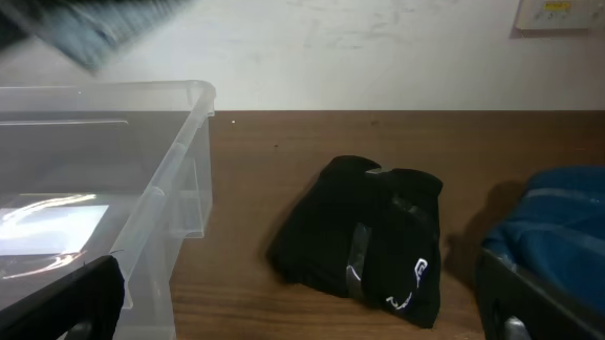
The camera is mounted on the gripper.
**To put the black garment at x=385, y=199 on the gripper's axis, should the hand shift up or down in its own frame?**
down

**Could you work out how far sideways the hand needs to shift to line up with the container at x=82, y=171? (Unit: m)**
left: 0.237 metres

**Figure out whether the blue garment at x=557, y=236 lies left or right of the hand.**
right

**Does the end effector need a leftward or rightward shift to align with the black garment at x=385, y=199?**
right

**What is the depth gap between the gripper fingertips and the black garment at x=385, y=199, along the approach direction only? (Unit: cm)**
19.1 centimetres

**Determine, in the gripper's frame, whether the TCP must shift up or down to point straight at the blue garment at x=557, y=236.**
down

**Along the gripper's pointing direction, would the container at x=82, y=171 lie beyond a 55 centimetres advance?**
no

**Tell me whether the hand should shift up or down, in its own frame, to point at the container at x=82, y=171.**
down

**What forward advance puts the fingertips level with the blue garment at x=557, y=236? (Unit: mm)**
143 millimetres

